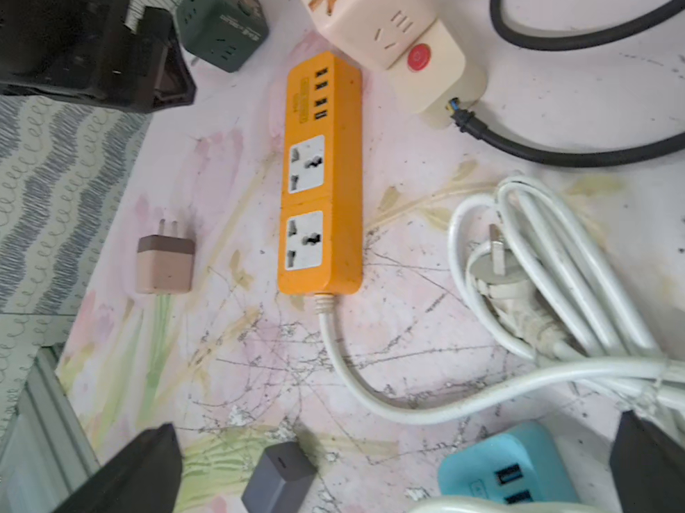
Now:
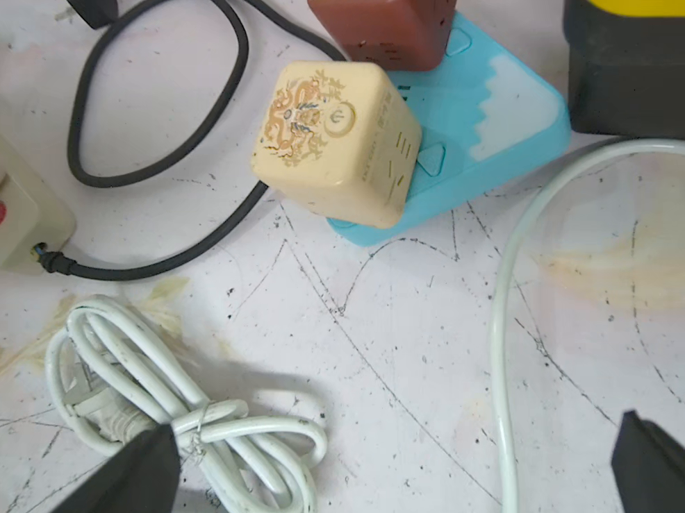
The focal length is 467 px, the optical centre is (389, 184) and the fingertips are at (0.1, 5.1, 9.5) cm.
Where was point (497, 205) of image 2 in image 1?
out of view
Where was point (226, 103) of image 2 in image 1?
out of view
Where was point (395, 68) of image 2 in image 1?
out of view
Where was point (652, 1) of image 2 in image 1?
out of view
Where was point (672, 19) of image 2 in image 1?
out of view
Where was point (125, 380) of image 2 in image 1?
[550, 281]
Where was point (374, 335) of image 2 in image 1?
out of view
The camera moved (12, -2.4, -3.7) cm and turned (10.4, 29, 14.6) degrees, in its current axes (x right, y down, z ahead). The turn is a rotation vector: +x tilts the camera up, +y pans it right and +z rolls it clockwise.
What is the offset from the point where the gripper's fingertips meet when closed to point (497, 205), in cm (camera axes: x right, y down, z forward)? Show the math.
Match in image 1: out of view, so can't triangulate
Estimated depth ≈ 26.9 cm
Right of the camera = (x - centre x) * depth / focal length = (497 - 389) * 26.9 / 467 = 6.2 cm
Down from the camera = (y - centre y) * depth / focal length = (205 - 184) * 26.9 / 467 = 1.2 cm
From the fingertips = (right, down, depth) - fingertips = (6.2, 1.2, 26.9) - (0.1, 5.1, 9.5) = (6.1, -3.9, 17.4) cm
Between the fingers? no
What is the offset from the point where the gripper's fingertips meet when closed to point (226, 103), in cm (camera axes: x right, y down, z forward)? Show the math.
Match in image 1: out of view, so can't triangulate
Estimated depth ≈ 30.6 cm
Right of the camera ≈ -10.7 cm
Down from the camera ≈ -4.9 cm
From the fingertips = (right, down, depth) - fingertips = (-10.7, -4.9, 30.6) - (0.1, 5.1, 9.5) = (-10.8, -10.0, 21.1) cm
Between the fingers? no
